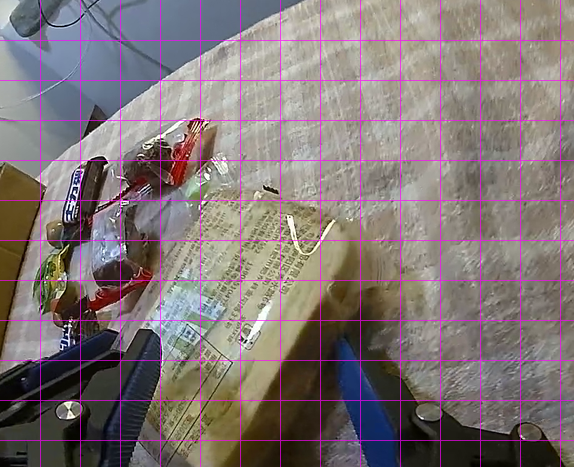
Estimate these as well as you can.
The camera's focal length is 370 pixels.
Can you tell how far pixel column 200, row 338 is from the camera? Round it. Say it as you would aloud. thirteen centimetres
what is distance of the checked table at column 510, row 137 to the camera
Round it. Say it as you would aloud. fourteen centimetres
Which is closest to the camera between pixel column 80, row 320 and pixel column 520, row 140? pixel column 520, row 140
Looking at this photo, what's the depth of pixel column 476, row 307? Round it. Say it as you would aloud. twelve centimetres
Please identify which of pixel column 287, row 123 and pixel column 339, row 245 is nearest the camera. pixel column 339, row 245
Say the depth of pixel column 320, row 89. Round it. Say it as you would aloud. twenty-one centimetres
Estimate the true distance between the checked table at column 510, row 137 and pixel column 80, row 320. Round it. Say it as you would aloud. twenty-six centimetres
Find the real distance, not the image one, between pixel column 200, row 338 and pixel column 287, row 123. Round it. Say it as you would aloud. thirteen centimetres
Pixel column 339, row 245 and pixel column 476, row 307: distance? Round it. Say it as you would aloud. six centimetres
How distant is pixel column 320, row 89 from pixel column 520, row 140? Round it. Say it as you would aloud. twelve centimetres
